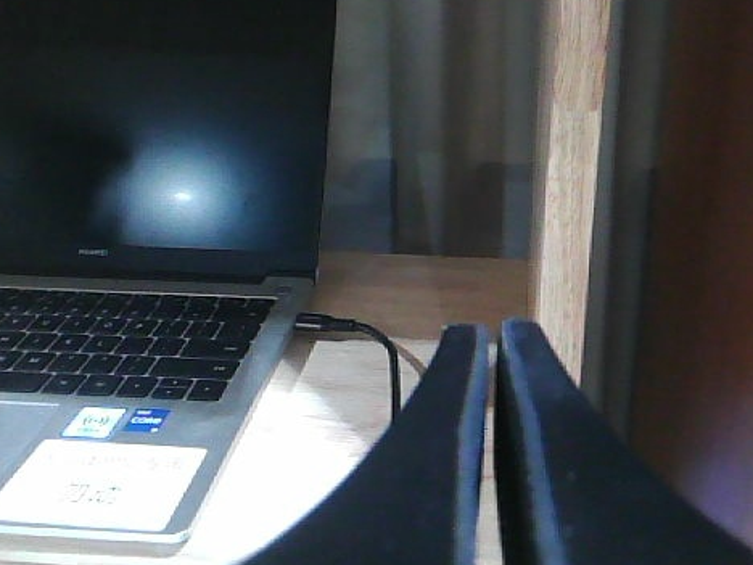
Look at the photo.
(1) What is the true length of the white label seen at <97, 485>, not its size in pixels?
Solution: around 0.078 m
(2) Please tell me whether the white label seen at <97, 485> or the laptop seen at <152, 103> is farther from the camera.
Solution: Farther: the laptop
